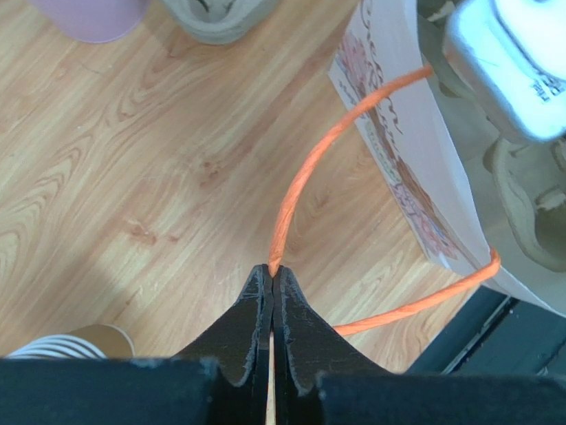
Based on this photo, what's the distance between point 63,153 and point 338,316?
1. 31.1 cm
2. 18.3 cm
3. 10.8 cm
1
So how far away from us is point 63,153 in this picture?
1. 185.3 cm
2. 69.6 cm
3. 113.6 cm
4. 42.7 cm
4
Is it more than 81 cm from the camera to point 239,187?
1. Yes
2. No
2
Compute the depth of point 321,302 in camera coordinates.
1. 43.7 cm
2. 22.5 cm
1
How long would a straight line from point 321,302 to point 368,304 be?
1. 7.9 cm
2. 4.6 cm
2
How far from the camera would you say point 368,304 is?
1. 29.5 cm
2. 43.9 cm
2
Give the depth of point 338,316 relative to the camera.
1. 43.8 cm
2. 68.8 cm
1
Find the depth of point 47,181.
1. 24.9 cm
2. 125.1 cm
3. 73.0 cm
4. 42.7 cm
4
